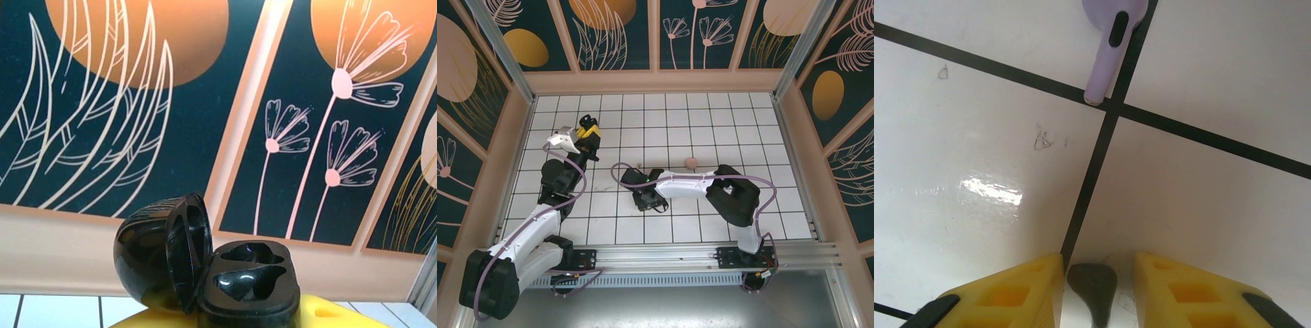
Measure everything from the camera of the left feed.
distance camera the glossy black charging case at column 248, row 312 About 6.3 cm from the camera.
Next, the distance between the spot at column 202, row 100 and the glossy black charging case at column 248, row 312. 49.6 cm
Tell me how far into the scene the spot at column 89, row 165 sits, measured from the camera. That's 52.2 cm.
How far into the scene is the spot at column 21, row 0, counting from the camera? Around 44.2 cm.
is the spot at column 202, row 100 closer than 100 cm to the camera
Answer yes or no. Yes
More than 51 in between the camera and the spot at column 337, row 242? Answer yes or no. No
